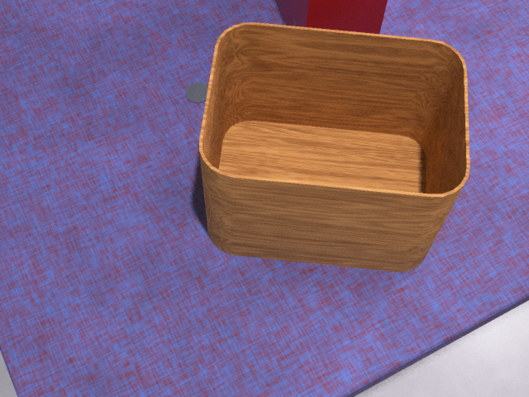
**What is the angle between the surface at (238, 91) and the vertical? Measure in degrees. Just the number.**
0

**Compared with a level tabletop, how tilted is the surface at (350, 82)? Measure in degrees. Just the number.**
90

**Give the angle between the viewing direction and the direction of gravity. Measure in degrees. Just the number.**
28

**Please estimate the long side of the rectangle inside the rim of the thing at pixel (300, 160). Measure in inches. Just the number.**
8.0

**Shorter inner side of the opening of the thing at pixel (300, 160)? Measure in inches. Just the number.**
5.7

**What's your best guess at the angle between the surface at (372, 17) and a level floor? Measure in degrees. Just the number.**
90

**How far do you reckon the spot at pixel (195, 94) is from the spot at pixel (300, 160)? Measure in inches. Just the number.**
5.2

